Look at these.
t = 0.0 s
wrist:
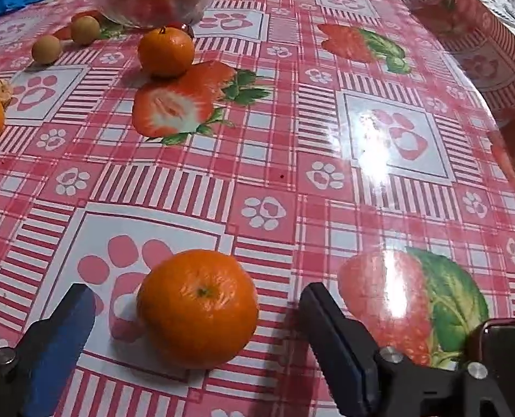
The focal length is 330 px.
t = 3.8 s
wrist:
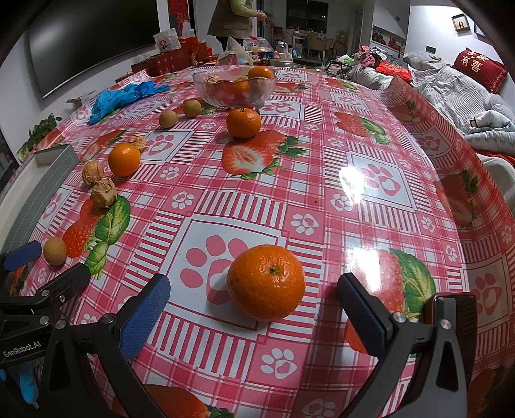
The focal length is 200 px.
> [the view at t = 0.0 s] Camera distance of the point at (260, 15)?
28.0 cm
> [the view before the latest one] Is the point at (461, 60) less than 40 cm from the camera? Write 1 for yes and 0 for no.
1
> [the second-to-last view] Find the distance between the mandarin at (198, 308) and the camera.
8.9 cm
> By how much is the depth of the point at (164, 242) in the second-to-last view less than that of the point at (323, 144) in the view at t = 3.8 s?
6.4 cm
